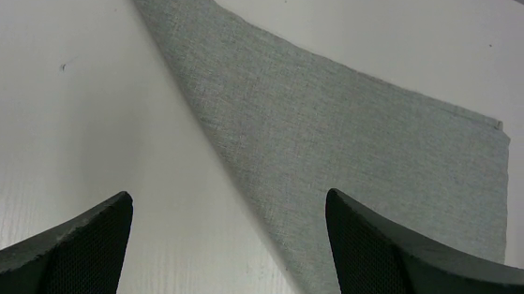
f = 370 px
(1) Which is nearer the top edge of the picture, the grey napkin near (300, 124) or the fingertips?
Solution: The grey napkin near (300, 124).
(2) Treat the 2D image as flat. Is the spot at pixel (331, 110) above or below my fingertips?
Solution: Above.
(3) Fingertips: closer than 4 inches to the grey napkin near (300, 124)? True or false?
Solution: False.
